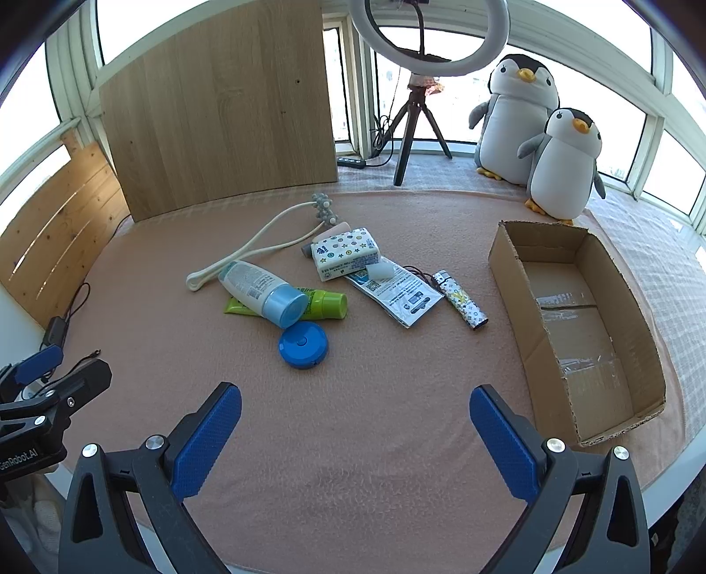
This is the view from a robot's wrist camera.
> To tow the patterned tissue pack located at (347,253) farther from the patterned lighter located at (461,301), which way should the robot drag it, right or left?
Left.
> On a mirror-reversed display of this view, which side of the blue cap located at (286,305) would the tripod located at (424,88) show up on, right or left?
Left.
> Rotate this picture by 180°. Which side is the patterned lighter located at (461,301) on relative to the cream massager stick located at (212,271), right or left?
Left.
